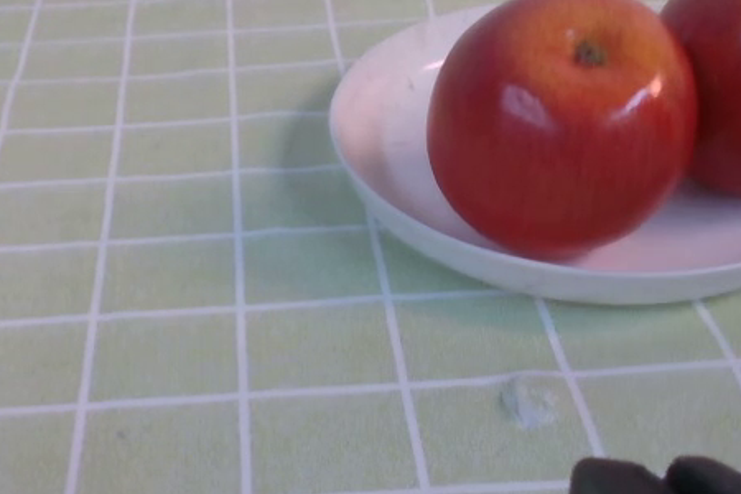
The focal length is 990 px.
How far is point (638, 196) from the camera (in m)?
0.29
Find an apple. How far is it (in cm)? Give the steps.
Pixel: (562, 124)
Opposite edges: (482, 18), (642, 222)
Size in pixels = √((642 - 482)² + (222 - 18)²) = 259 px
Actual size ≈ 7.8 cm
Depth = focal length × actual size / size in pixels = 990 × 7.8 / 259 = 29.8 cm
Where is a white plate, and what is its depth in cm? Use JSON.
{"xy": [708, 244], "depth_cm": 33.2}
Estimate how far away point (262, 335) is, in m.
0.32
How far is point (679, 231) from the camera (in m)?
0.34
